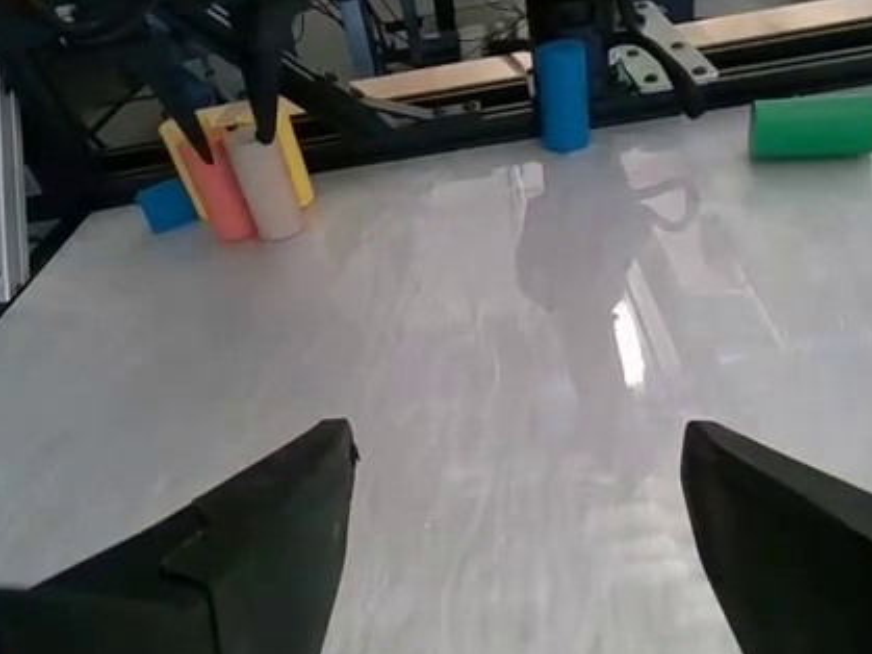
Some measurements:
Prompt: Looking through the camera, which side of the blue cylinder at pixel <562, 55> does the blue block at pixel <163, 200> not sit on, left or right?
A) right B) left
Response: A

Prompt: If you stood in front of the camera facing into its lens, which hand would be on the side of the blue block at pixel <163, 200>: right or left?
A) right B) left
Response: A

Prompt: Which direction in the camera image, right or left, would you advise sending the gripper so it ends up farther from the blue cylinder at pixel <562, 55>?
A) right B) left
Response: B

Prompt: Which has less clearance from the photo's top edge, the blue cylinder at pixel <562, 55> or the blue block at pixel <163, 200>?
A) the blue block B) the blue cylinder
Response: B

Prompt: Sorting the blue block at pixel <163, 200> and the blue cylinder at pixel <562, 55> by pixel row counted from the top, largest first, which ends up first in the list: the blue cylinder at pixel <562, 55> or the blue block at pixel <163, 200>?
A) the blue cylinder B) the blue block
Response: B

